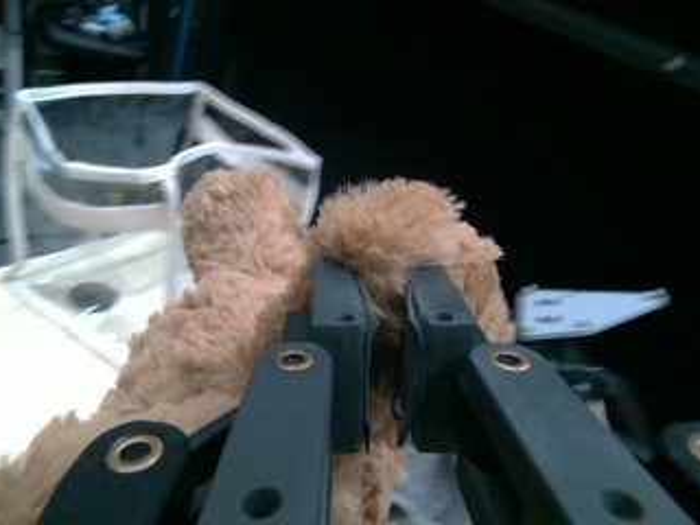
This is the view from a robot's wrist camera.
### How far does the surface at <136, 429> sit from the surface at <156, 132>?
approx 53.6 cm

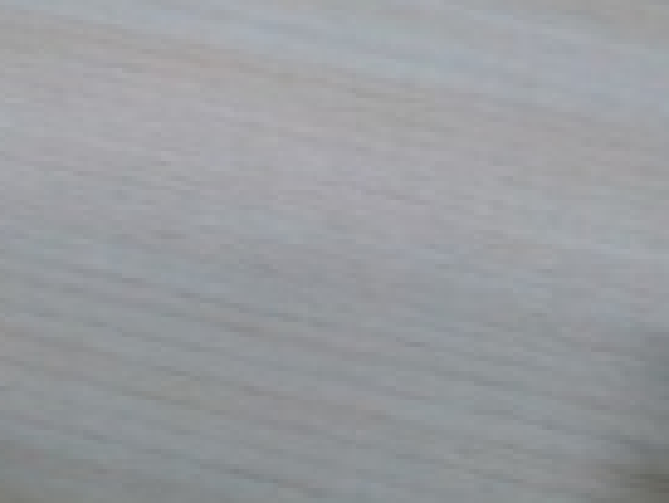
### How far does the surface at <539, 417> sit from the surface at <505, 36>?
approx 4.7 cm

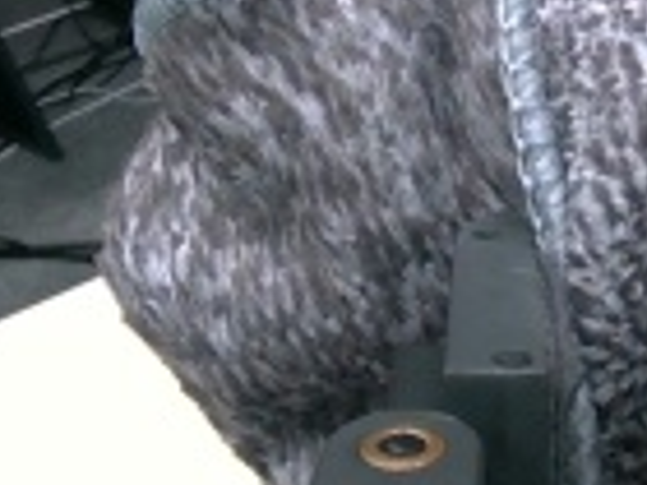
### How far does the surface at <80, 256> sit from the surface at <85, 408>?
approx 132.3 cm

